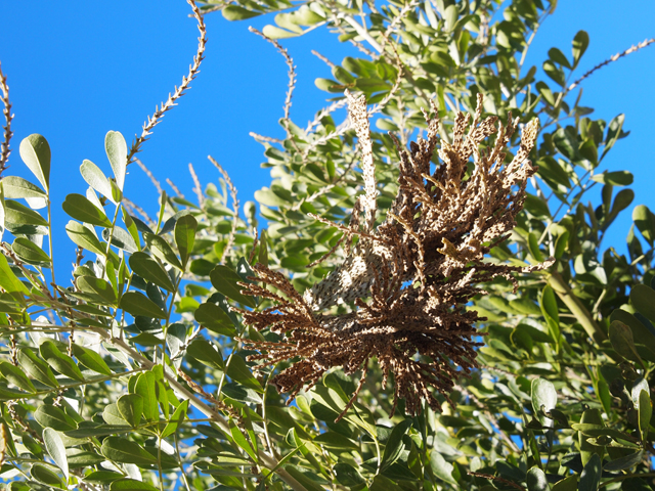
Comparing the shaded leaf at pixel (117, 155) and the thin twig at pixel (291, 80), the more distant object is the thin twig.
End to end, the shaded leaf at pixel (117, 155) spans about 1.1 inches.
